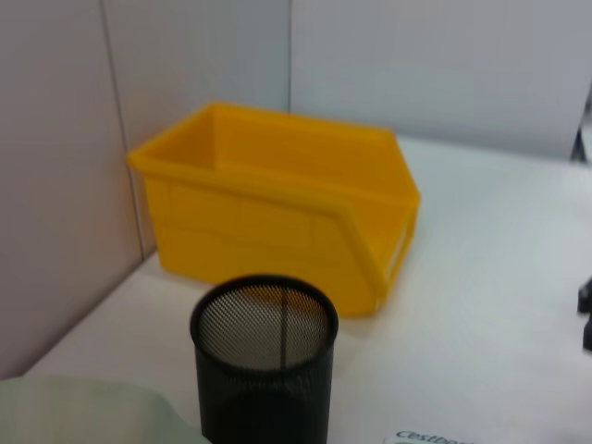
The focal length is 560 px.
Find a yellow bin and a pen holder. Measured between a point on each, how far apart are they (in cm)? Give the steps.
Yellow bin: at (278, 204), depth ≈ 42.0 cm
Pen holder: at (264, 355), depth ≈ 36.8 cm
Gap across the image ≈ 10.1 cm
Depth gap = 42.0 − 36.8 = 5.2 cm
Distance = √(gap across the image² + depth gap²) = √(10.1² + 5.2²) = 11.4 cm
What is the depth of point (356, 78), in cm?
78.9
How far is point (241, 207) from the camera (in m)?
0.44
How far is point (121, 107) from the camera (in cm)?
46.3
